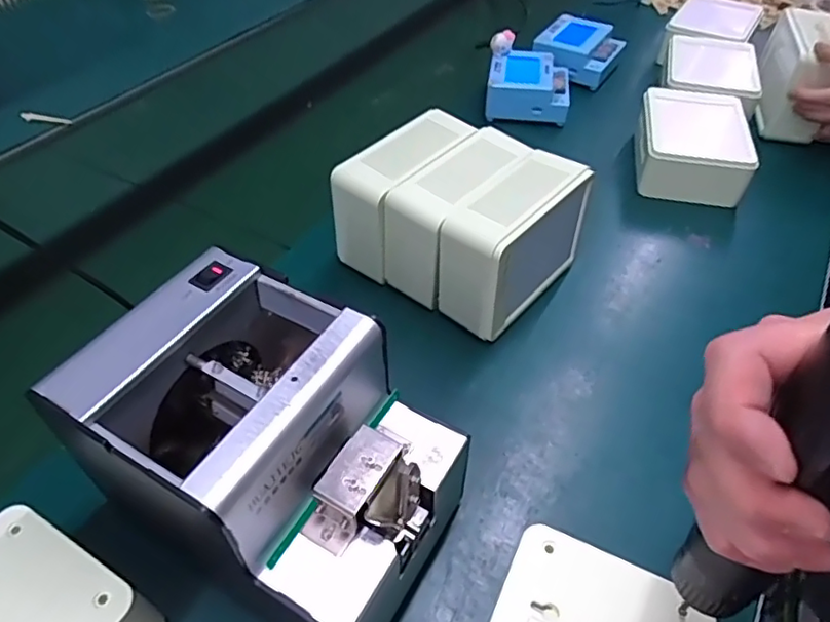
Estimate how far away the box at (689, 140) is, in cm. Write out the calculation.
Opposite edges: (634, 152), (757, 152)
Physical span ≈ 13.3 cm
Span in pixels = 757 - 634 = 123 px
Focal length ≈ 600 px
Distance = focal length · physical span / span in pixels = 600 · 13.3 / 123 = 64.9 cm
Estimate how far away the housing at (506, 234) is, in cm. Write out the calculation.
Opposite edges: (439, 310), (587, 166)
Physical span ≈ 17.3 cm
Span in pixels = √((587 - 439)² + (310 - 166)²) = 206 px
Distance = focal length · physical span / span in pixels = 600 · 17.3 / 206 = 50.4 cm
